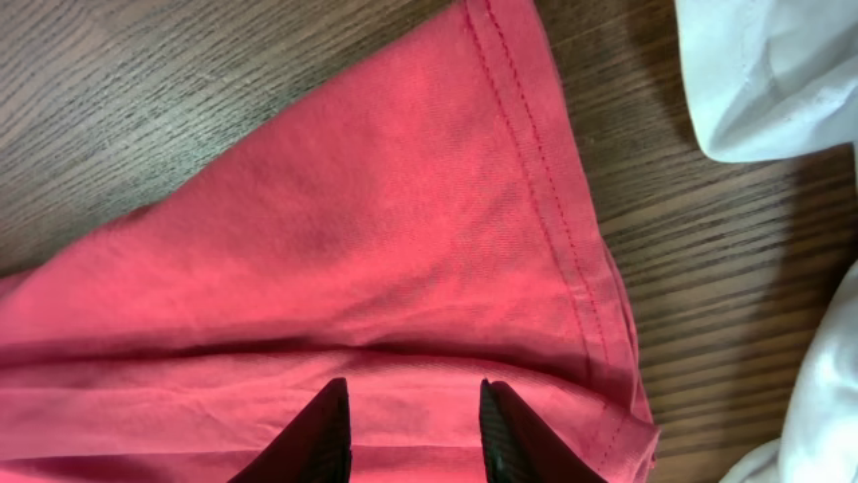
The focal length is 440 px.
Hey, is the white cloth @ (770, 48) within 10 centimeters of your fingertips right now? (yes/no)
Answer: no
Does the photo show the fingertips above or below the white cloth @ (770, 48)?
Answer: In the photo, the fingertips are below the white cloth @ (770, 48).
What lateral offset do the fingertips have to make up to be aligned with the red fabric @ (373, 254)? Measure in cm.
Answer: About 1.8 centimeters left.
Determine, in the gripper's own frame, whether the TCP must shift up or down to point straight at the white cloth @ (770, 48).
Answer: Go up.
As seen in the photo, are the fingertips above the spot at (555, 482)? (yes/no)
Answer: Yes.
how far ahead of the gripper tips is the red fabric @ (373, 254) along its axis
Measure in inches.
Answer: That'd be 2.5 inches.
